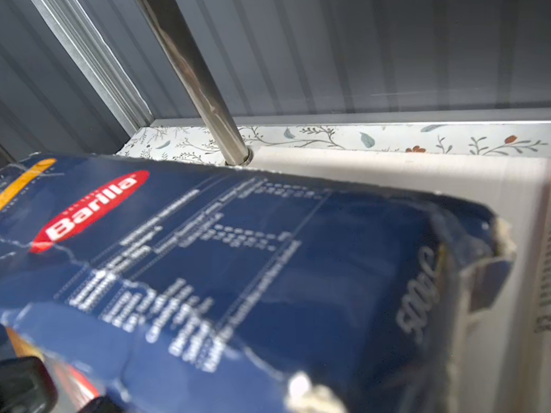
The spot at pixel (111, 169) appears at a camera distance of 5.9 in.
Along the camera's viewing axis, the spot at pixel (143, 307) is 3.4 in out.
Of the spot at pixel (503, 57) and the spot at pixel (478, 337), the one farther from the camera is the spot at pixel (503, 57).
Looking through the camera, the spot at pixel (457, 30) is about 14.0 in away.
